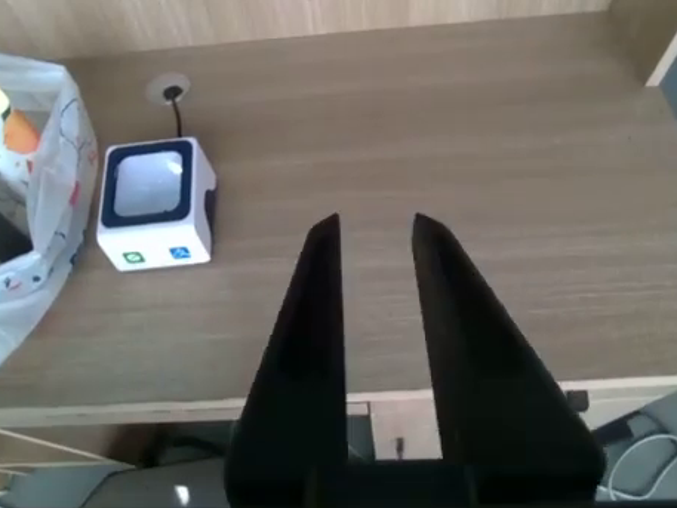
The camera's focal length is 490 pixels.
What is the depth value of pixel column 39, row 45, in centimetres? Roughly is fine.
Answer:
63 centimetres
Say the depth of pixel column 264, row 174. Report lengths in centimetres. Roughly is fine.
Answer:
51 centimetres
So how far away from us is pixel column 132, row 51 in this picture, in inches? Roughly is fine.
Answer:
25 inches
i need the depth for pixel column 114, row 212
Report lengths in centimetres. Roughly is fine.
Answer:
43 centimetres
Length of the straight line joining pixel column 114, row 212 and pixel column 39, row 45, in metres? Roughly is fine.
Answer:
0.37 metres
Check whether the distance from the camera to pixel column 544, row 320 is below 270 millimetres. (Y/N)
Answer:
N
